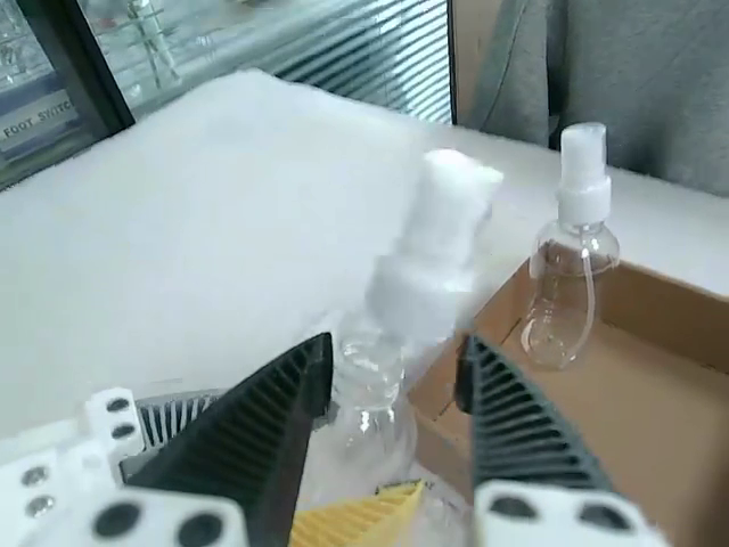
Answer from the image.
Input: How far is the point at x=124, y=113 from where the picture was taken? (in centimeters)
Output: 73.1 cm
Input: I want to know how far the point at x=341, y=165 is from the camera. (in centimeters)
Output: 56.4 cm
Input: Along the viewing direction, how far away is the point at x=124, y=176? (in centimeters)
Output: 59.7 cm
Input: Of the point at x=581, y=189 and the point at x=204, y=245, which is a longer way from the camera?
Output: The point at x=204, y=245
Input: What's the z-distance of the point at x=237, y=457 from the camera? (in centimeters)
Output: 8.9 cm
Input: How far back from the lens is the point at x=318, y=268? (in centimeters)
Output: 44.9 cm
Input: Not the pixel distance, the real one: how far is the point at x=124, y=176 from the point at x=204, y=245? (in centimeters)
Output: 19.0 cm
